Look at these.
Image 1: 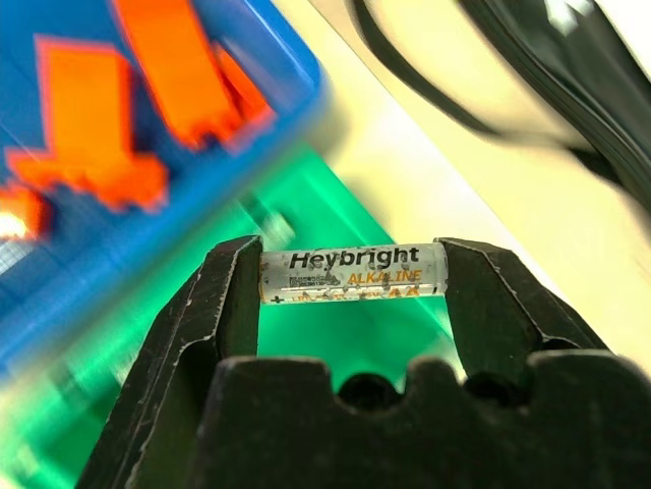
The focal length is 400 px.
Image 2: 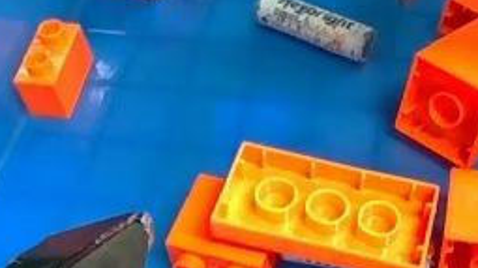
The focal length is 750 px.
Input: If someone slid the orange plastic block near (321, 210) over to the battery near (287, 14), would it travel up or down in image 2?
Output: Up.
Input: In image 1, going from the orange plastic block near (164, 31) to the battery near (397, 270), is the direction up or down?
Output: Down.
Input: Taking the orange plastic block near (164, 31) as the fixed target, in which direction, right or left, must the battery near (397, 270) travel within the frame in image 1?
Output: Left.
